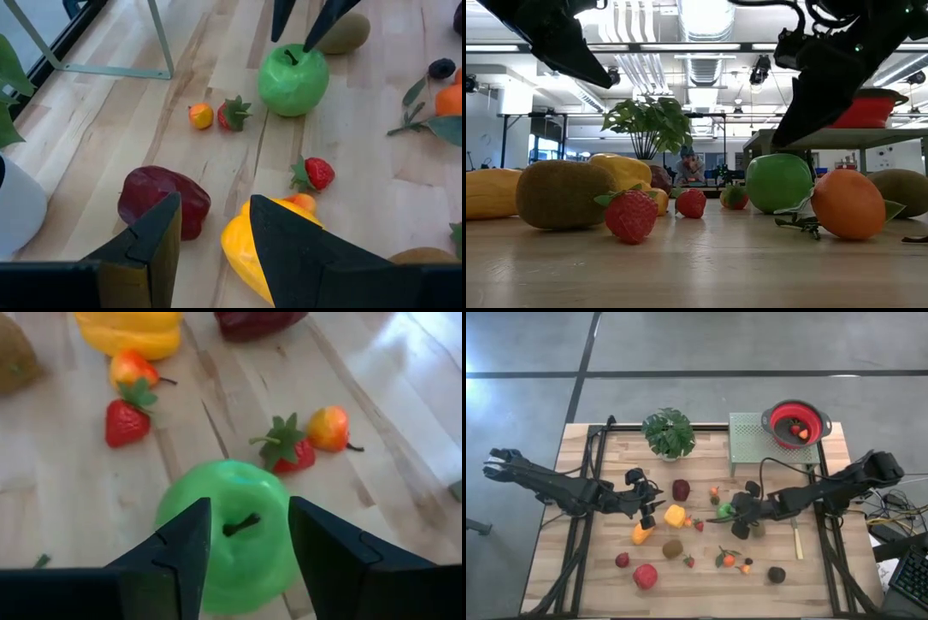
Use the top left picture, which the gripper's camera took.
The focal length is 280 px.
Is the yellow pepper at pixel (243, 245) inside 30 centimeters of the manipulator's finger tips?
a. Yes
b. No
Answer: a. Yes
